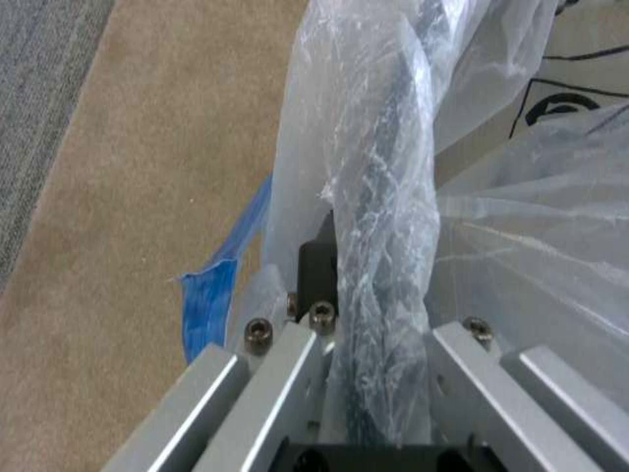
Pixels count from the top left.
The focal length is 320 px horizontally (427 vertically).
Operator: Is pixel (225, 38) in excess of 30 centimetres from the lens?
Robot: Yes
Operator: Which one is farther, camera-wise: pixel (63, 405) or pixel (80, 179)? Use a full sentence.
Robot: Comparing pixel (80, 179) and pixel (63, 405), the more distant object is pixel (80, 179).
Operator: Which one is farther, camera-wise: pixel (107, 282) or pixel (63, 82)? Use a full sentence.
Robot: Of pixel (107, 282) and pixel (63, 82), the one with the larger depth is pixel (63, 82).
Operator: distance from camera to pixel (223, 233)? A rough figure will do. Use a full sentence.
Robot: In this image, the depth of pixel (223, 233) is roughly 47 centimetres.
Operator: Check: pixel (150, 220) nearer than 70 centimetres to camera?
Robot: Yes
